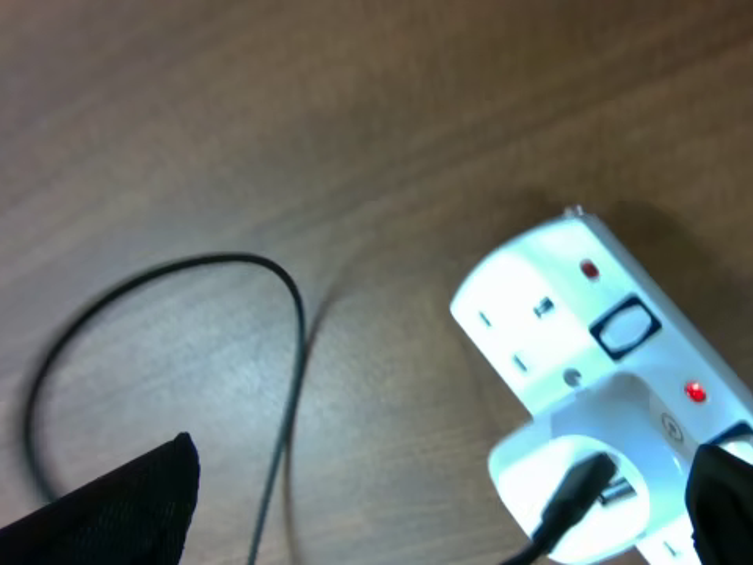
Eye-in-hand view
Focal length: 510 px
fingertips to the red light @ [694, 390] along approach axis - 8 centimetres.
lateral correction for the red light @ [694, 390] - Right.
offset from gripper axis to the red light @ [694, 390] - Right: 9 centimetres, then down: 4 centimetres.
